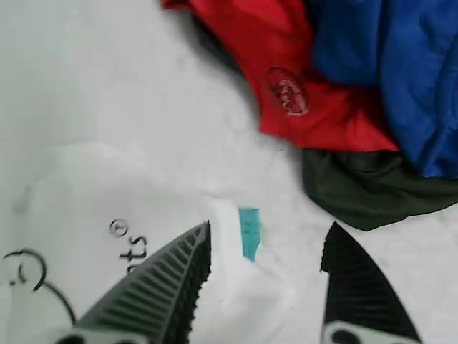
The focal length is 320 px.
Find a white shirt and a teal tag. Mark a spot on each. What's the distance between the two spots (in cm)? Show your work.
White shirt: pixel (86, 194), depth ≈ 27.2 cm
Teal tag: pixel (250, 230), depth ≈ 23.8 cm
Offset in the image plane ≈ 13.8 cm
Depth offset = 27.2 - 23.8 = 3.4 cm
Straight-line distance = √(offset in the image plane² + depth offset²) = √(13.8² + 3.4²) = 14.2 cm
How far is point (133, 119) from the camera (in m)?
0.256
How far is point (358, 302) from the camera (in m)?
0.087
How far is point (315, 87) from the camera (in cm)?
19.9
